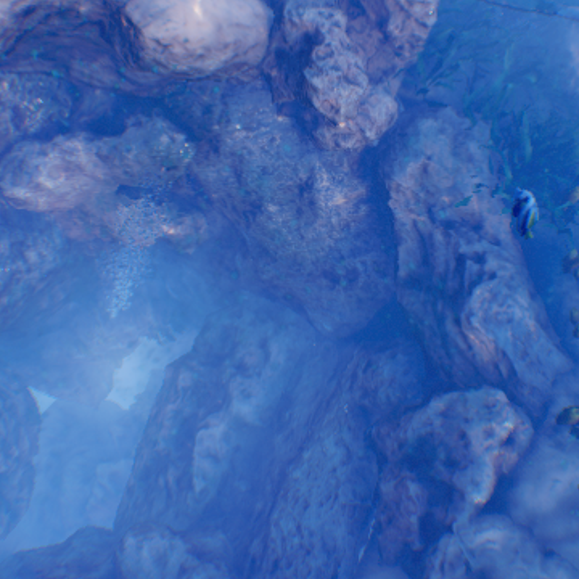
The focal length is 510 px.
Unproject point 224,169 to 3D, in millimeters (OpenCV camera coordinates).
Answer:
(-1185, -2257, 9403)

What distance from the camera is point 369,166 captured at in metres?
9.18

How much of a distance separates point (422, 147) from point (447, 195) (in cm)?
95

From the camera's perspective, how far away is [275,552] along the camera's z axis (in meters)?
9.22

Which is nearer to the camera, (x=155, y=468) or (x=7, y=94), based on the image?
(x=7, y=94)

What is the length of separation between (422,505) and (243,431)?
4.97 m

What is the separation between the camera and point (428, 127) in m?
8.55

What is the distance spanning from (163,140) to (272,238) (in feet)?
9.32

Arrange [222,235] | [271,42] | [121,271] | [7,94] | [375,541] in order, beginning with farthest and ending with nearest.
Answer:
[121,271] → [222,235] → [375,541] → [7,94] → [271,42]

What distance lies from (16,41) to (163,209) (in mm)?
4145

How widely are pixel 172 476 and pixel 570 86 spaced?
11839 mm

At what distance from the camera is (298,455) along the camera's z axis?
10025 mm

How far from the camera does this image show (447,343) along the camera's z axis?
27.5 ft

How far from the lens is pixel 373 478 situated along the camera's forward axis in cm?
939

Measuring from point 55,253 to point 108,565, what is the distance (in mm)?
5529

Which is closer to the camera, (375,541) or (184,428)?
(375,541)

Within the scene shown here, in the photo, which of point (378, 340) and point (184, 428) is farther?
point (184, 428)

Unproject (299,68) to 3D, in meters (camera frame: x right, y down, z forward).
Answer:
(0.16, -3.25, 7.12)

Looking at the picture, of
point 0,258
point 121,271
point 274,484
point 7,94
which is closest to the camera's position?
point 7,94

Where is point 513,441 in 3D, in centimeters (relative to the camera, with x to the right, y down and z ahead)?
(324, 211, 761)

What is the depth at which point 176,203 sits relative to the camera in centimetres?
1067

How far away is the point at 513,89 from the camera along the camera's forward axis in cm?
909

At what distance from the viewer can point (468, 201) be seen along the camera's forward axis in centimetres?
861
